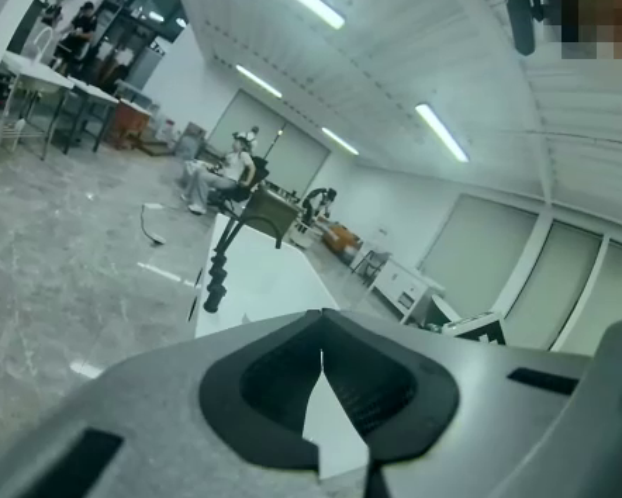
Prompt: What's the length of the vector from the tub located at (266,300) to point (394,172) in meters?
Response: about 4.97 m

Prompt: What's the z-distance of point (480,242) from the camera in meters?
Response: about 3.10 m

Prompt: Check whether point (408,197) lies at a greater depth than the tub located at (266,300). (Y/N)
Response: Y

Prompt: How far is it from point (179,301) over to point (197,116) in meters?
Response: about 5.27 m

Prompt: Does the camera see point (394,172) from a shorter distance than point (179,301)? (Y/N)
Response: N

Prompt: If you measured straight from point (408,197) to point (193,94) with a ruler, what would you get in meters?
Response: about 6.07 m

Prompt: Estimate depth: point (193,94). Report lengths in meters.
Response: about 4.17 m

